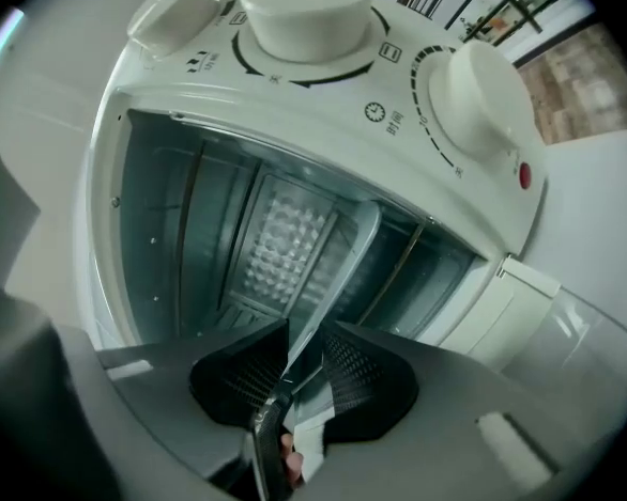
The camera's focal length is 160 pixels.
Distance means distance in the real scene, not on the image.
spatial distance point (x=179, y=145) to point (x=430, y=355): 18.1cm
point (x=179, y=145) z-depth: 7.7cm
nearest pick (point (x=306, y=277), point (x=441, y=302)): Point (x=441, y=302)
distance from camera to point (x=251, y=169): 21.7cm
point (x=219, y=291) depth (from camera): 29.3cm
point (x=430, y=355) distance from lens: 5.2cm
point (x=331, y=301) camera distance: 11.3cm
